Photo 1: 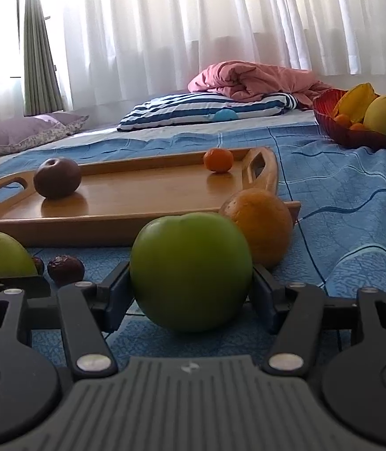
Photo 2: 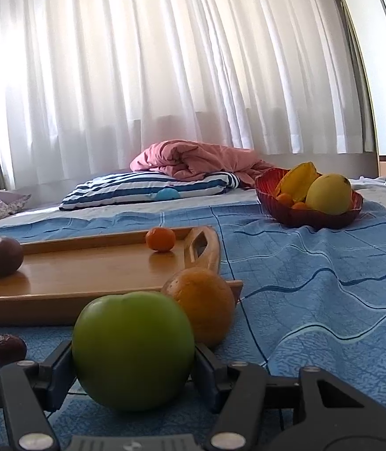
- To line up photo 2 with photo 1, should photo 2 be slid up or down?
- up
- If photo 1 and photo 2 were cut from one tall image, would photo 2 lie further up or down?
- up
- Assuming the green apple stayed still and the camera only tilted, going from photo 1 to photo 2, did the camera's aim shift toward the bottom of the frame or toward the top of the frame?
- toward the top of the frame
